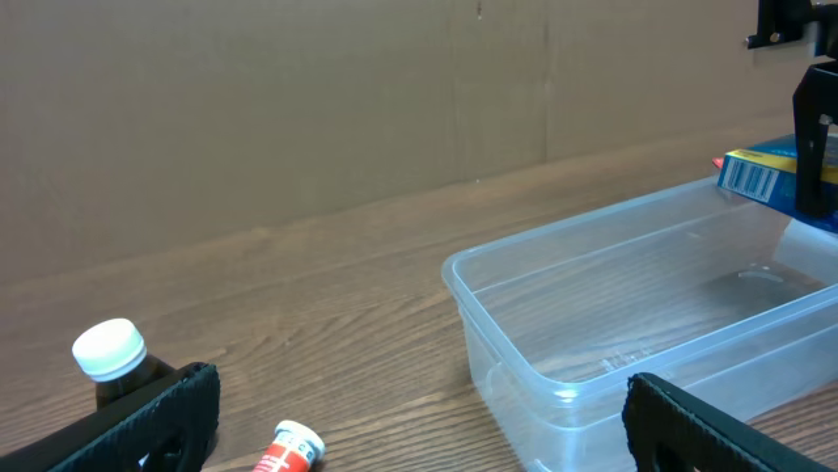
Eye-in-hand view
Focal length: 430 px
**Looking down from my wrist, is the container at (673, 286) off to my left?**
No

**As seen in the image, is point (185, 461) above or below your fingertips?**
Below

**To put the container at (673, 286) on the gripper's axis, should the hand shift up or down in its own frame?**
down

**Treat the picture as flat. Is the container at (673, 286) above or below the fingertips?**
Above

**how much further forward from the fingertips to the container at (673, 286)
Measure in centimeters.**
24.0

